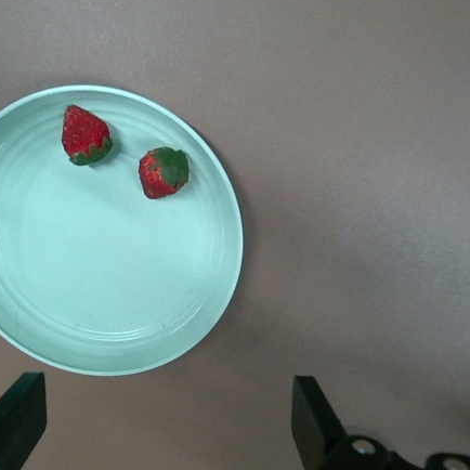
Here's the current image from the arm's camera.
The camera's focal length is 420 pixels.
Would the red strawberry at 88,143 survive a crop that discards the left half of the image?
no
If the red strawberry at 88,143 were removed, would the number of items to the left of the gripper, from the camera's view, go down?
yes
